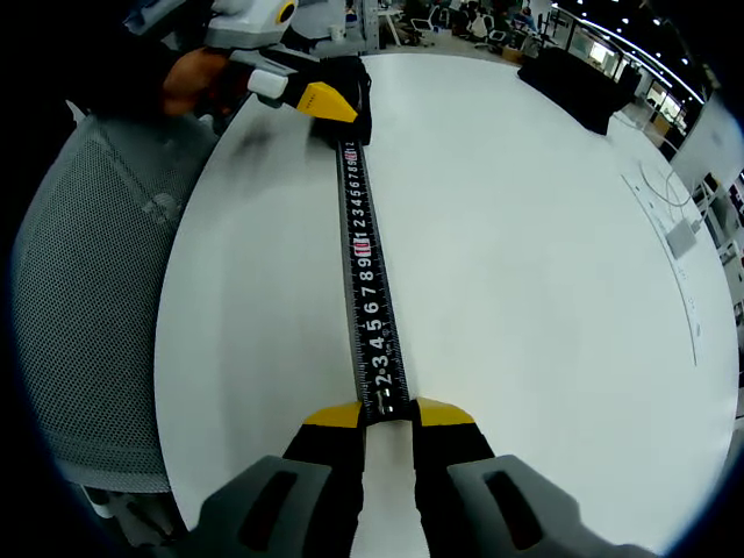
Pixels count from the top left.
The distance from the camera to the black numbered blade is 126 millimetres.
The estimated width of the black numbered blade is 24 millimetres.
